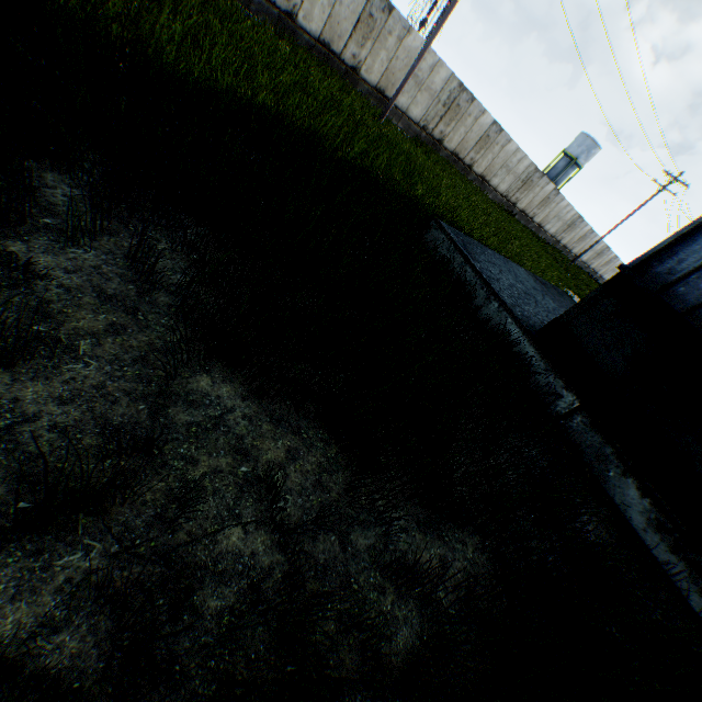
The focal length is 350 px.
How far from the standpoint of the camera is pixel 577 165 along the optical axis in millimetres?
54844

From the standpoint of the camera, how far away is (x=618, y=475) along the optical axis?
471cm

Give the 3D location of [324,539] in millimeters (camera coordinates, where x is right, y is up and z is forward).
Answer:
(-168, -1177, 2195)

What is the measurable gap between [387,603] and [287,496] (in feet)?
2.95

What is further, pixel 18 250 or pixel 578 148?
pixel 578 148

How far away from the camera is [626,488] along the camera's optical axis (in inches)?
183

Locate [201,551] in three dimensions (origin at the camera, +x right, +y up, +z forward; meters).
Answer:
(-0.76, -1.01, 1.78)

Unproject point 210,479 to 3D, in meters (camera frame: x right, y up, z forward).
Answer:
(-0.81, -0.74, 2.02)

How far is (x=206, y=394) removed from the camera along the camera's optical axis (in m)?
2.35

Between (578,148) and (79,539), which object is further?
(578,148)

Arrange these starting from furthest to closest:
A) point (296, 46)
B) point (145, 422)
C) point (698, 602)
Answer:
point (296, 46)
point (698, 602)
point (145, 422)

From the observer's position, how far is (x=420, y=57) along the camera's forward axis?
13688 millimetres

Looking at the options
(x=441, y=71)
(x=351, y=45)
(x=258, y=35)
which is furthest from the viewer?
(x=441, y=71)

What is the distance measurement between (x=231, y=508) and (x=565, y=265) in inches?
1278

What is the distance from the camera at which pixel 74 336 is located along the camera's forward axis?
2080mm

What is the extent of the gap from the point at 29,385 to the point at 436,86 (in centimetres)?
2356

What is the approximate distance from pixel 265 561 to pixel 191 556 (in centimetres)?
40

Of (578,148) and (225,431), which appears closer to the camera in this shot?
(225,431)

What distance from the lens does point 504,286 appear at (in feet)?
22.5

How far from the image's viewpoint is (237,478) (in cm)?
212

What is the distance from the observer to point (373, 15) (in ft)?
51.4

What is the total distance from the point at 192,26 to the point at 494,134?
22.6m

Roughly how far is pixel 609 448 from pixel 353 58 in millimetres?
19612
